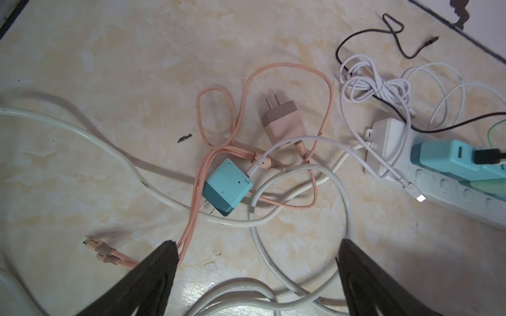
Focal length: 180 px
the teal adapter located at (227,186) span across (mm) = 45
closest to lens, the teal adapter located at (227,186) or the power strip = teal adapter
